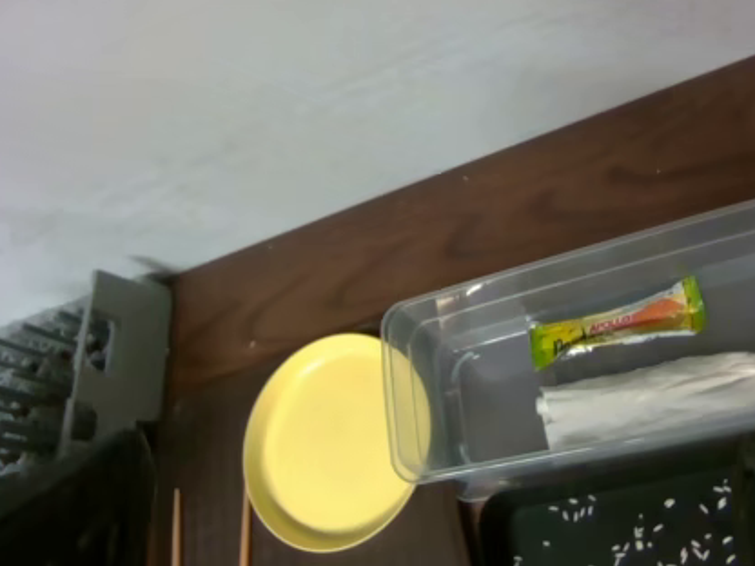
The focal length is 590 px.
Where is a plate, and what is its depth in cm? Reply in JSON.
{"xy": [329, 494], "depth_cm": 51.4}
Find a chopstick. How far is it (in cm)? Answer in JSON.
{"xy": [245, 523], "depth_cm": 53.3}
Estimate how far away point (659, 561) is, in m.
0.397
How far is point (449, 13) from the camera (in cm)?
45.9
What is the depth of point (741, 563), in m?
0.378
